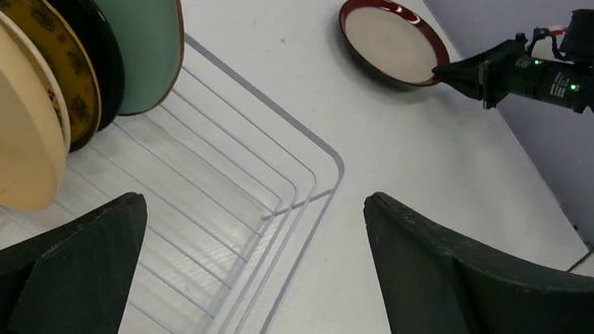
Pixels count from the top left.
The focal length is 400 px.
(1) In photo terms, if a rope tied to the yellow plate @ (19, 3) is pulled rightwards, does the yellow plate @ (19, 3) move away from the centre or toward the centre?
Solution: Toward the centre
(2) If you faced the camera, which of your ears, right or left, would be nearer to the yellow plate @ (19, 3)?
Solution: Right
